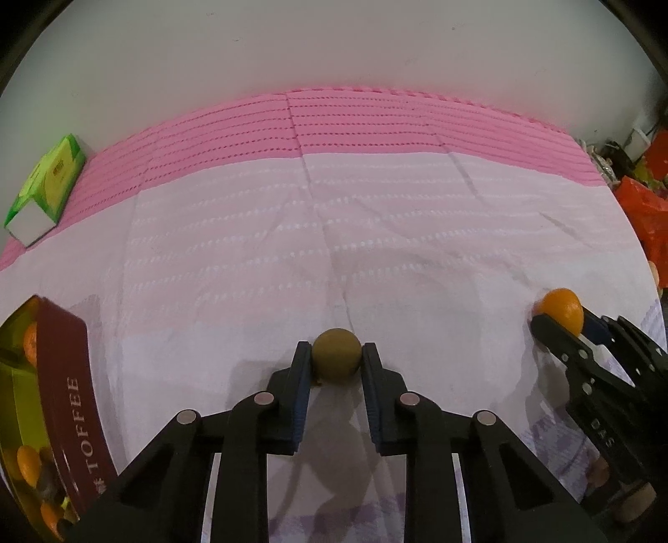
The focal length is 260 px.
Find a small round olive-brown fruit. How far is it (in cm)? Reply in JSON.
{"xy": [336, 355], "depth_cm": 11.0}
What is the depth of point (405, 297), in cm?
14.5
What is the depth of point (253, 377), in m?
0.12
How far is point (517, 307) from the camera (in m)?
0.15
